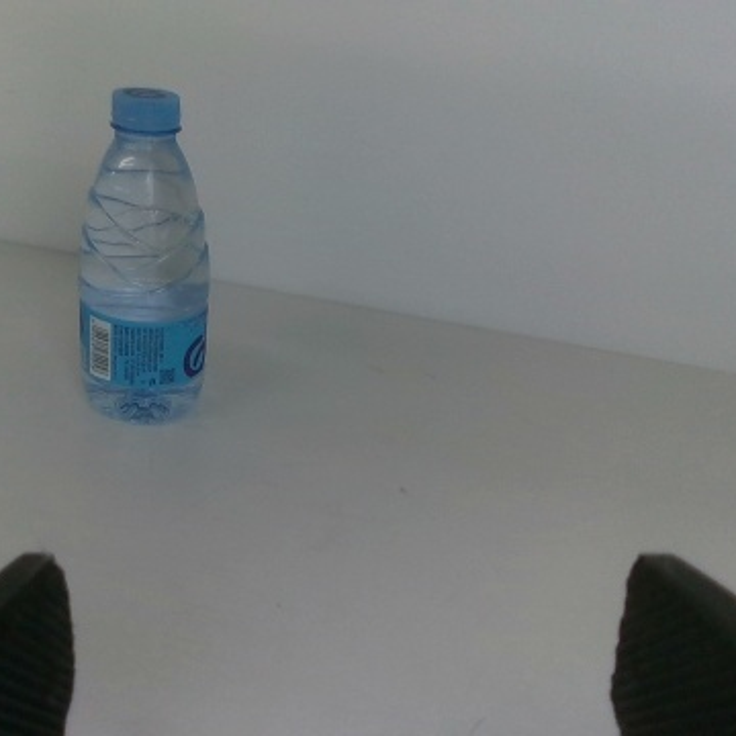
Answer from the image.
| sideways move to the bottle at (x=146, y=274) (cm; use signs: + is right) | -8.4 |
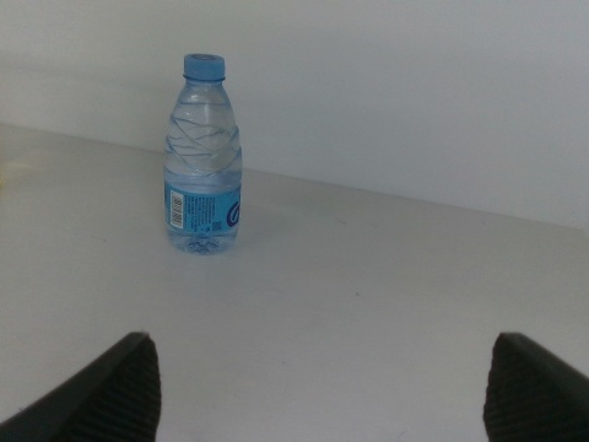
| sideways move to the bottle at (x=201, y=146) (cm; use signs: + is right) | -8.5 |
